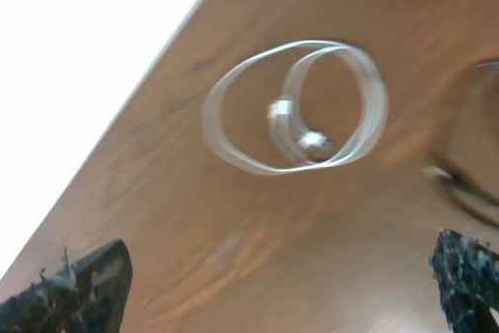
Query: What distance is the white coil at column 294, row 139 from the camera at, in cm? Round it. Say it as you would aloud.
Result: Thirty-nine centimetres
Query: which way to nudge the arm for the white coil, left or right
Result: Right
